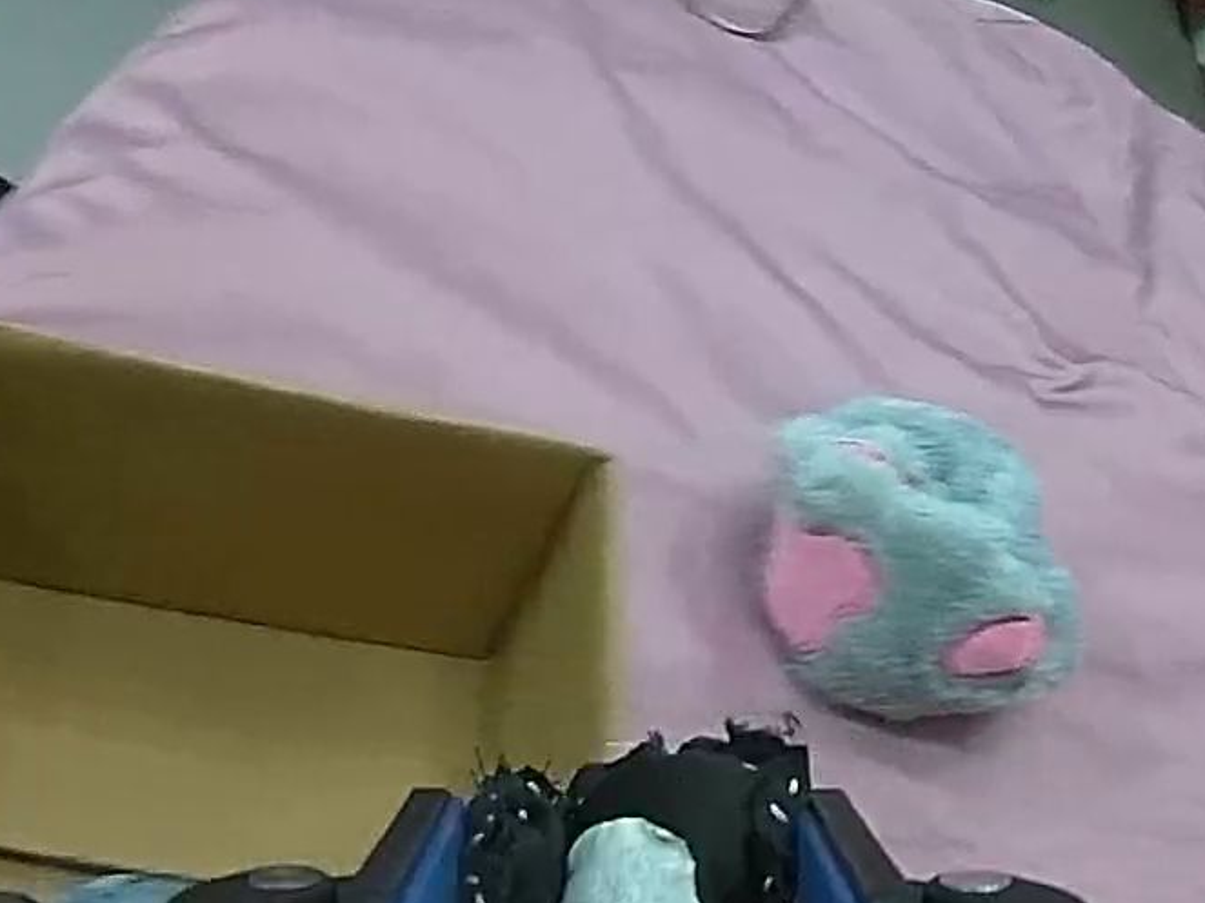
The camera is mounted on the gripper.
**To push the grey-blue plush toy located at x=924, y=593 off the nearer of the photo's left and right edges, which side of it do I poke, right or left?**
left

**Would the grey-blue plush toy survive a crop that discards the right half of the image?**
no

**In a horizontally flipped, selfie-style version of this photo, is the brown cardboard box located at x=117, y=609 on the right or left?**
right

